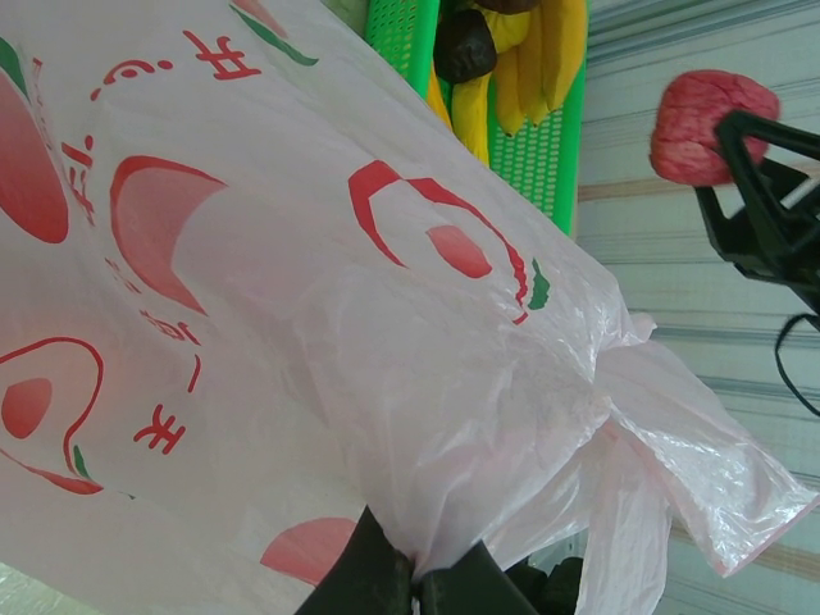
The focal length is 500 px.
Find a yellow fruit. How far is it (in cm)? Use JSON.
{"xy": [561, 24], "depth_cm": 46.7}
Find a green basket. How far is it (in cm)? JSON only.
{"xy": [536, 160], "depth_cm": 52.9}
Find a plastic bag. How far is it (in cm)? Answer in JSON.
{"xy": [286, 314], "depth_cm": 9.0}
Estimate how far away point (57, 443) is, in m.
0.129
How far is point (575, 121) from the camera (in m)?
0.521
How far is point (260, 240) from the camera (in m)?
0.097
